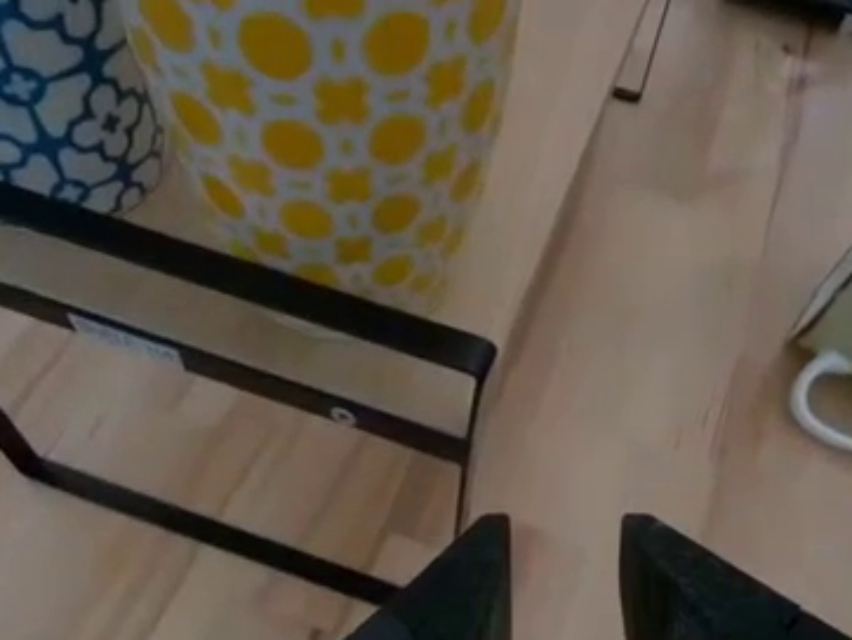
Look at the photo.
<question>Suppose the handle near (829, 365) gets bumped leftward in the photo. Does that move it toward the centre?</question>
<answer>Yes</answer>
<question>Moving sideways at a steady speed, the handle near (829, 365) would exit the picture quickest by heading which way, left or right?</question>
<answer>Right</answer>
